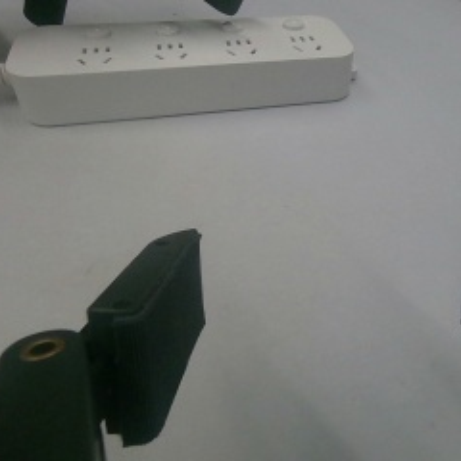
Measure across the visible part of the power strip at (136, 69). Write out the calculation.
True size ≈ 19.7 cm
Opposite edges: (7, 79), (351, 53)
Apparent size = √((351 - 7)² + (79 - 53)²) = 345 px
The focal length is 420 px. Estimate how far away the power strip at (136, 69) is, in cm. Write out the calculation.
Distance = focal length × true size / apparent size = 420 × 19.7 / 345 = 24.0 cm
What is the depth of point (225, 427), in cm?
13.4
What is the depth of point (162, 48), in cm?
25.0
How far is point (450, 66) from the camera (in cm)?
32.8
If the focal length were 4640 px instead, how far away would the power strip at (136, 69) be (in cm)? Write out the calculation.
Distance = focal length × true size / apparent size = 4640 × 19.7 / 345 = 265.0 cm
